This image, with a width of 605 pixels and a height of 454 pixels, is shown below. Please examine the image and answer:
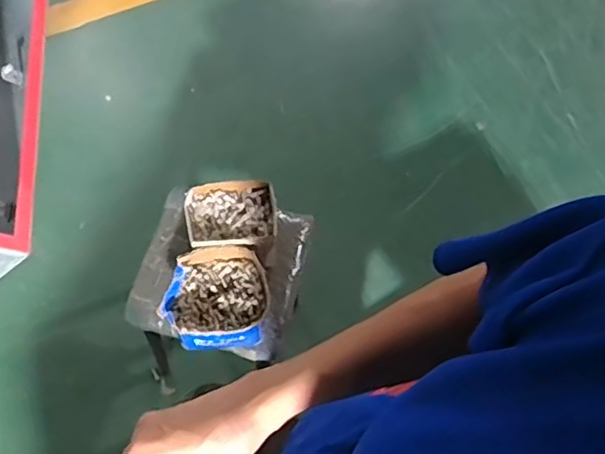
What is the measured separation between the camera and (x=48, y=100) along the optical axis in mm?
1612

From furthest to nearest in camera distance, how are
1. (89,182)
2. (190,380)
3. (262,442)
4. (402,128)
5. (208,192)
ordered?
(402,128)
(89,182)
(190,380)
(208,192)
(262,442)

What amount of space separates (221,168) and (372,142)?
431 millimetres

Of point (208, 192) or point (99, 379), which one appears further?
point (99, 379)

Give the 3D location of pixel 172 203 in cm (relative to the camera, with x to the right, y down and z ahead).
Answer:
(-23.6, -4.4, 112.2)

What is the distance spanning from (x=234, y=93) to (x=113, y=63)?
35.2 centimetres

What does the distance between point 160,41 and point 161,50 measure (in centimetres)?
2.9

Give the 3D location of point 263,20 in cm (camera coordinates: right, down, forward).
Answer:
(-11.9, -63.2, 188.6)

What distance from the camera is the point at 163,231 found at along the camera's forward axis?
1100 millimetres

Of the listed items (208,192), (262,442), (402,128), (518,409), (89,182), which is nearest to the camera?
(518,409)

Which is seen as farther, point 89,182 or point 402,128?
point 402,128

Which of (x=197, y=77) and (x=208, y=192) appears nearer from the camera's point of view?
(x=208, y=192)

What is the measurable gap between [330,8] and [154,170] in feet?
2.54

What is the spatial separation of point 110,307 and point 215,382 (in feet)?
1.02

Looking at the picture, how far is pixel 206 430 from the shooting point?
40.9 cm

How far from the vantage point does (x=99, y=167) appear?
1.60 meters

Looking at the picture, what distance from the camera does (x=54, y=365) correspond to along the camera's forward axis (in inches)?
53.78

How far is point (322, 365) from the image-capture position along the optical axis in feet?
1.43

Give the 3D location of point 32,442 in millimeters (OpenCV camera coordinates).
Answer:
(-563, 450, 1285)

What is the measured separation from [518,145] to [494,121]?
3.69 inches

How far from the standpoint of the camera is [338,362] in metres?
0.44

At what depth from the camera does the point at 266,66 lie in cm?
175.6

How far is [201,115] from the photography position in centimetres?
170.5
